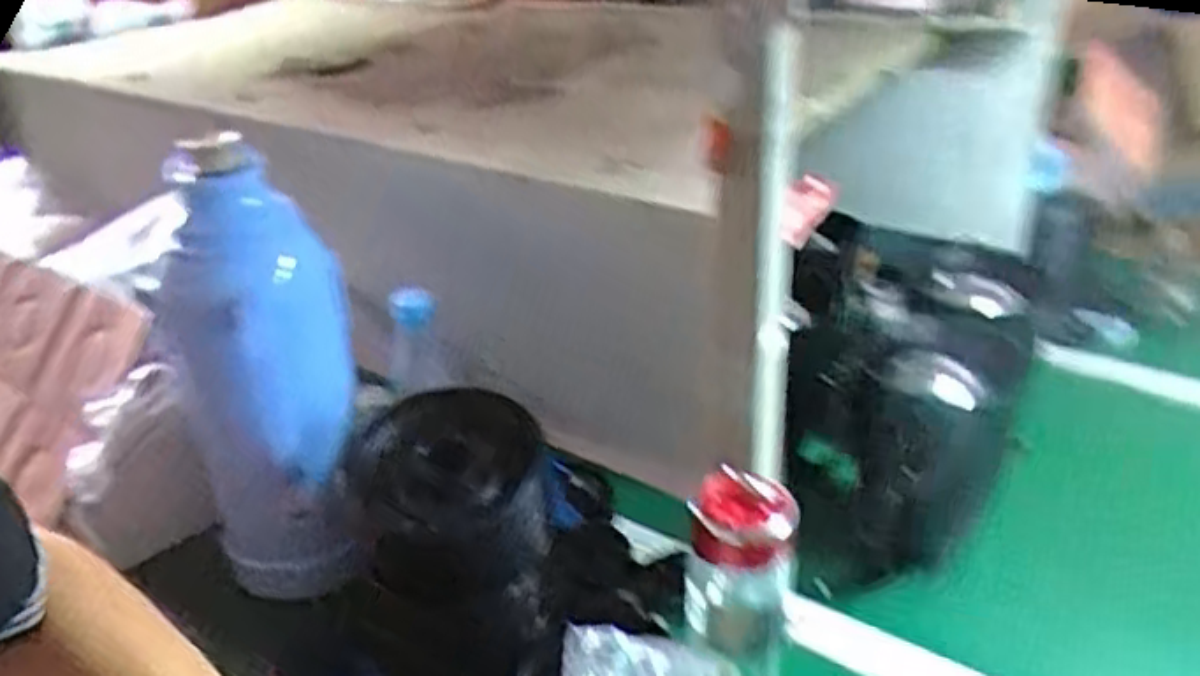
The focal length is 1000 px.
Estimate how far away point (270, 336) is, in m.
0.708
